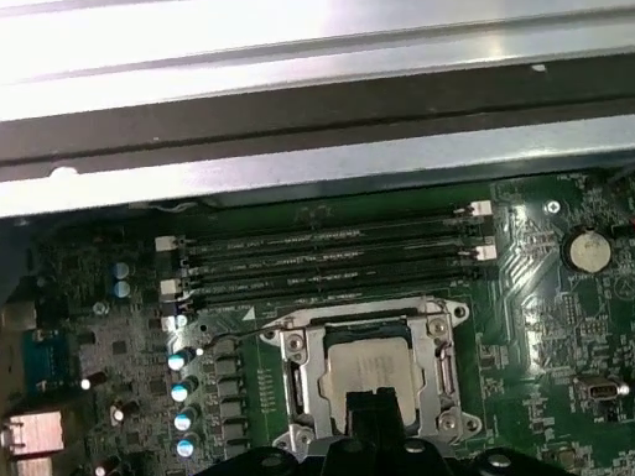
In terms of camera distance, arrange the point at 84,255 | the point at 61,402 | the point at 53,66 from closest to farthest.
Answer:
the point at 61,402 < the point at 84,255 < the point at 53,66

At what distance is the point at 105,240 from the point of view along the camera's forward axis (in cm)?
24.9

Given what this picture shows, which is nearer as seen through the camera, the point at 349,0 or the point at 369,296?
the point at 369,296

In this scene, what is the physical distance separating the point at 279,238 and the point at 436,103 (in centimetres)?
15.9

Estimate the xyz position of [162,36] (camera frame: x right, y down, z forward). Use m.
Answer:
(-0.085, -0.111, 0.271)

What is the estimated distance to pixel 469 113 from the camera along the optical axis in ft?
0.30

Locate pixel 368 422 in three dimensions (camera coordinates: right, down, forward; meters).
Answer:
(0.014, 0.050, 0.134)

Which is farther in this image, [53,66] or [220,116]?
[53,66]

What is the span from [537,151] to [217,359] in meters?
0.19

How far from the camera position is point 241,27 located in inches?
10.57

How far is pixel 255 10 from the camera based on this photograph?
0.27 metres

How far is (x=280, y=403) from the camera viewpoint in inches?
9.61

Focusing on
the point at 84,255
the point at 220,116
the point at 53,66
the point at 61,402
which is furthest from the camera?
the point at 53,66

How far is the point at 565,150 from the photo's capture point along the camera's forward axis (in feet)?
0.30

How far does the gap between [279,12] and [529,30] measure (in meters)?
0.14

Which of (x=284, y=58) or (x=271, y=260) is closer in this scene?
(x=271, y=260)

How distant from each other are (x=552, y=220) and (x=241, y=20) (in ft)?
0.64

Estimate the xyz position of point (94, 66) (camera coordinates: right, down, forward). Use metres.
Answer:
(-0.123, -0.095, 0.273)

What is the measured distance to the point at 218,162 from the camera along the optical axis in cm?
9.5

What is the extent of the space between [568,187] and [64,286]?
0.837 feet

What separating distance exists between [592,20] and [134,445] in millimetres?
332

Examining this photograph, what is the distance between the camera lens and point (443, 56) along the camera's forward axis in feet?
0.87

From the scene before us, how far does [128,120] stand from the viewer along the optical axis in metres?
0.10
